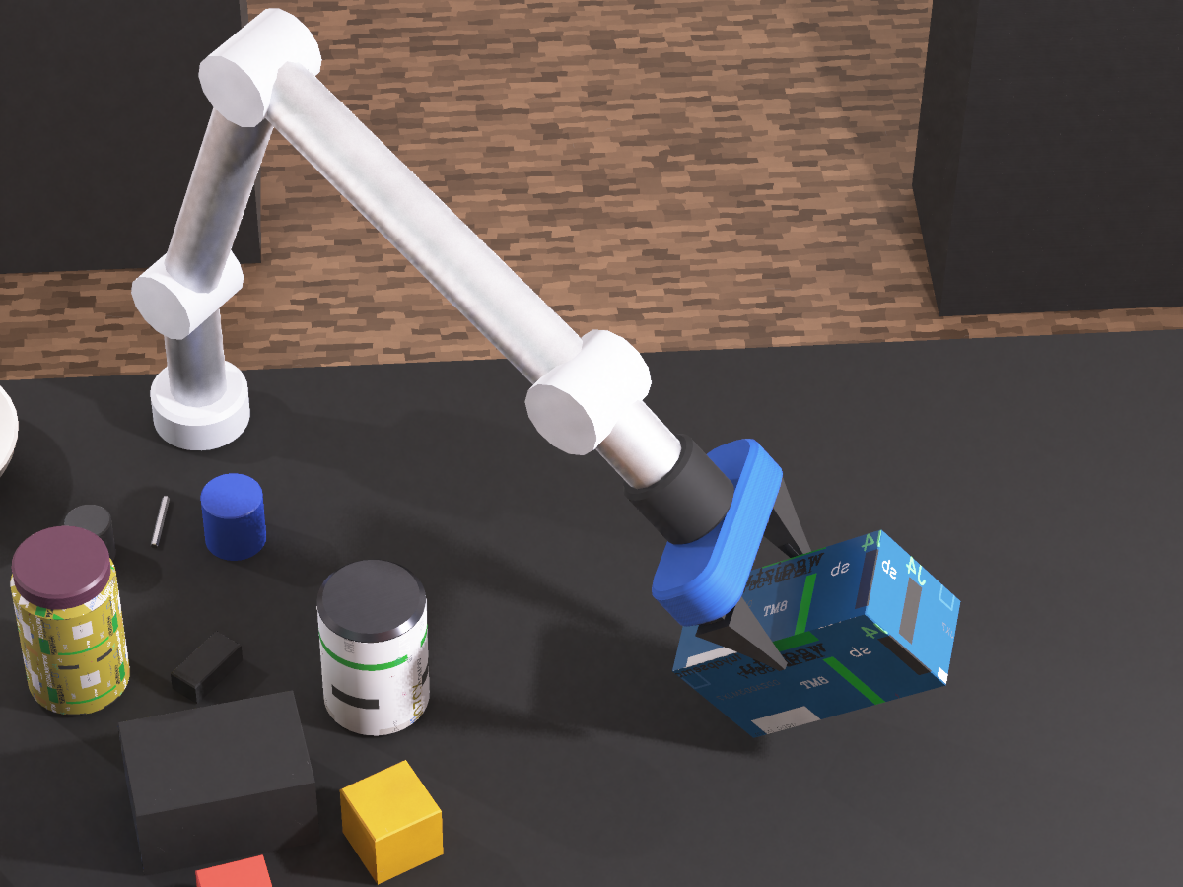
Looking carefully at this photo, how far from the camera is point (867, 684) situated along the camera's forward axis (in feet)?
7.038

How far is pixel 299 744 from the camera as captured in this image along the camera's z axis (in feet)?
7.113

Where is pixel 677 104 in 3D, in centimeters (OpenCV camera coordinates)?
(10.4, -41.0, 393.4)

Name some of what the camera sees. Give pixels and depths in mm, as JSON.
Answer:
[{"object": "box", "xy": [830, 637], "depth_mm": 2109}]

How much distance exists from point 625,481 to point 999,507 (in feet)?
1.374

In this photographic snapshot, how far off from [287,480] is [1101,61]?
1.329 metres

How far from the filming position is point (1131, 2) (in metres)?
3.367

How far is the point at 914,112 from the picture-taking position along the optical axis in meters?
3.929

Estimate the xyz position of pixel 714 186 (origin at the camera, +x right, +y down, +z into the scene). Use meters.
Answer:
(0.145, -0.303, 3.833)

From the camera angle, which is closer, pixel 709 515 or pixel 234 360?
pixel 709 515

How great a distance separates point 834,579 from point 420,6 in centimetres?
207.0

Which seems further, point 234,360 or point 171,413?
point 234,360

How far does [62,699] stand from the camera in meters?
2.249

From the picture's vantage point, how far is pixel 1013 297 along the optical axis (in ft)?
12.034

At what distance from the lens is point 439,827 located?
2165 millimetres

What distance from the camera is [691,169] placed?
3.854 meters

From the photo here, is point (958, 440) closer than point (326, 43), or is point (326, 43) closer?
point (958, 440)

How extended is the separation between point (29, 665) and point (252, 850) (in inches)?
8.23
